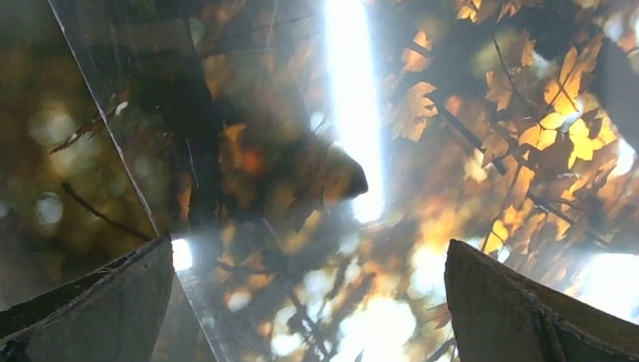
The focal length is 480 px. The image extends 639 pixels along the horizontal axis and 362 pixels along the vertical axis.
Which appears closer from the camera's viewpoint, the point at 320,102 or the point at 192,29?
the point at 192,29

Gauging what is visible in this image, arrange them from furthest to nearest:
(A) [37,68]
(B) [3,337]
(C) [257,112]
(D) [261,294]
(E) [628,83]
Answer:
(E) [628,83]
(D) [261,294]
(C) [257,112]
(A) [37,68]
(B) [3,337]

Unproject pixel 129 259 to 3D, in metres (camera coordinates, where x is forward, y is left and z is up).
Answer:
(0.119, 0.048, -0.020)

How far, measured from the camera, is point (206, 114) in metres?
0.142

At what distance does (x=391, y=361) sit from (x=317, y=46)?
136mm

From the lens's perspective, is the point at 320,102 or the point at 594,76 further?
the point at 594,76

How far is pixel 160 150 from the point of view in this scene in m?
0.141

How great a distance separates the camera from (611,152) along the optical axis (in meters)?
0.206

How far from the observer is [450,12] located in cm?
15.9

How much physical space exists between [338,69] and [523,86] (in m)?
0.074

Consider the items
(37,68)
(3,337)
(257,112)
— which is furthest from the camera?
(257,112)

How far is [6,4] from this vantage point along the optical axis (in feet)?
0.379

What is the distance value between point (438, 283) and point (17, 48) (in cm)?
16.7

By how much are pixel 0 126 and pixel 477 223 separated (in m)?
0.167

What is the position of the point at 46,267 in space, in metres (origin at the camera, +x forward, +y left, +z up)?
(0.140, 0.081, -0.026)

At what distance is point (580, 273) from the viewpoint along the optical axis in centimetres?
22.8

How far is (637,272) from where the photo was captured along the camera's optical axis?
243 millimetres

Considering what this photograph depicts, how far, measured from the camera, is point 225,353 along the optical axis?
0.174 meters

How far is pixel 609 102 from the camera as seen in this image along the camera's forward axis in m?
0.196

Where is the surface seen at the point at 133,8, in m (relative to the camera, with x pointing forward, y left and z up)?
(0.126, 0.049, 0.045)

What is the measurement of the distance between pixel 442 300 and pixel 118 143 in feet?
0.468

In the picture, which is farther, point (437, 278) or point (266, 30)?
point (437, 278)

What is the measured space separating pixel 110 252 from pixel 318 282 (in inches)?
2.89
